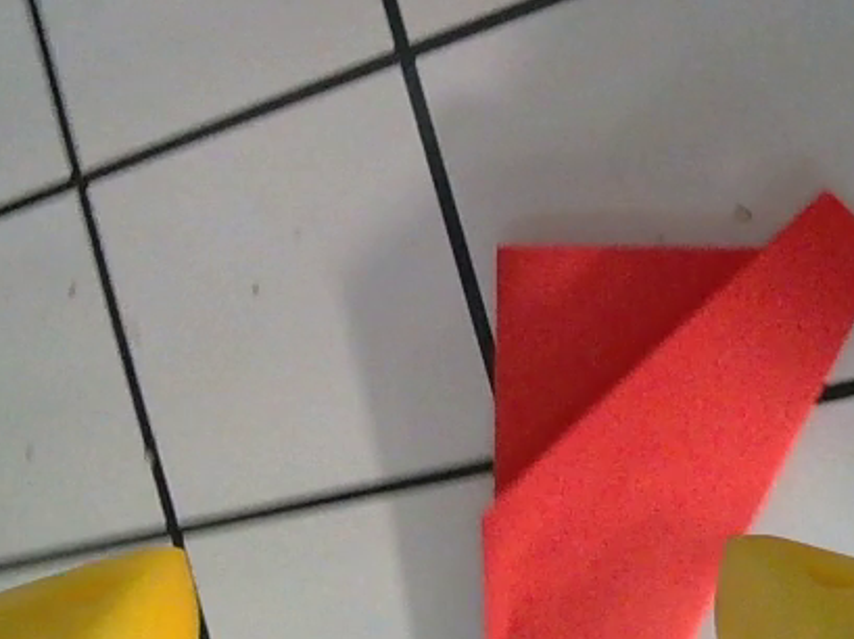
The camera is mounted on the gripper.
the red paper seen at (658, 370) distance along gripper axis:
8 centimeters.
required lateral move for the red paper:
Right.
